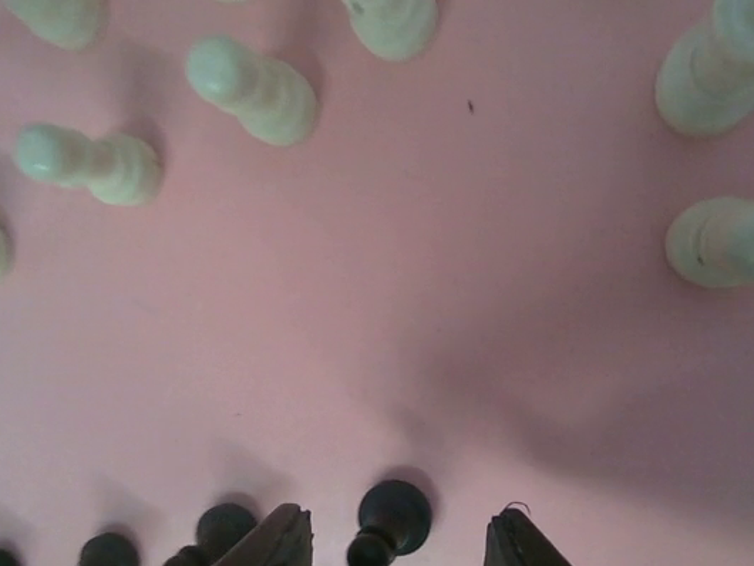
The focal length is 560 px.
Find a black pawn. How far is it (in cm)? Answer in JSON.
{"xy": [394, 511], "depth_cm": 11.1}
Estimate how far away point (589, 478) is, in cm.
10.7
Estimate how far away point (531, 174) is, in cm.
10.3
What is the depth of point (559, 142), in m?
0.101
